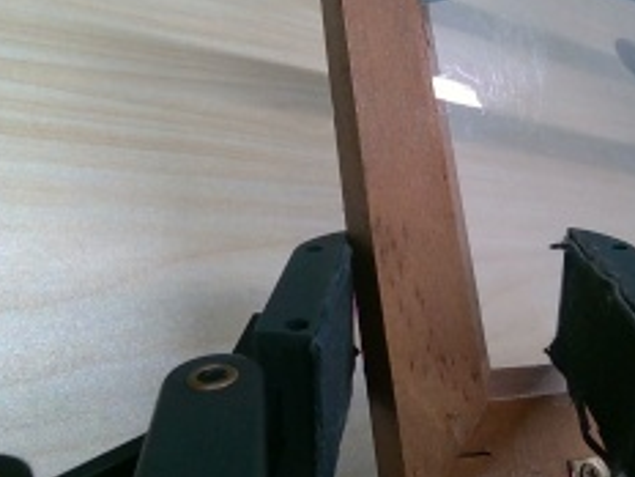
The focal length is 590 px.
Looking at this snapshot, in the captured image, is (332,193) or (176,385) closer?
(176,385)

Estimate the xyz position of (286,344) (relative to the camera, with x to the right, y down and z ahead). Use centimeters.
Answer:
(-0.4, 1.3, 7.3)

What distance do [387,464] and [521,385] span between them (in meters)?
0.025

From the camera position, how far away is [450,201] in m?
0.095

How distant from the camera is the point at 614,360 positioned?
7.7 cm

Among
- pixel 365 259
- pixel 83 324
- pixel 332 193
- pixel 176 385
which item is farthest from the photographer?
pixel 332 193

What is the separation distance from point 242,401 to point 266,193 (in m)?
0.109

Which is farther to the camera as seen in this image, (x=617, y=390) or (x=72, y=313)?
(x=72, y=313)

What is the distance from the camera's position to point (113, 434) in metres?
0.121

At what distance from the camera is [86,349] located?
0.129 meters

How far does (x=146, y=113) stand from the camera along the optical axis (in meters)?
0.170

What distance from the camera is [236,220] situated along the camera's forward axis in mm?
161

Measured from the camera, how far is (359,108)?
9.6 centimetres

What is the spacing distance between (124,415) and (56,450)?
0.043 ft

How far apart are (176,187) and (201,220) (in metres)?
0.011

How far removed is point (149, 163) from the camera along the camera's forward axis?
0.530 ft

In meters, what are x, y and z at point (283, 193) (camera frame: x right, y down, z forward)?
(-0.009, -0.013, 0.173)

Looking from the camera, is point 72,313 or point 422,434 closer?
point 422,434

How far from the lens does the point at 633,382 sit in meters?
0.071

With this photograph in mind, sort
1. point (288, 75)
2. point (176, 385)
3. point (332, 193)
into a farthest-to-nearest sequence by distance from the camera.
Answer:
1. point (288, 75)
2. point (332, 193)
3. point (176, 385)

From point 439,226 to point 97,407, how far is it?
77mm

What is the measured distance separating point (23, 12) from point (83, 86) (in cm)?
2.8

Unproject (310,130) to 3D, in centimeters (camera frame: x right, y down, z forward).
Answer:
(-0.2, -3.4, 19.2)
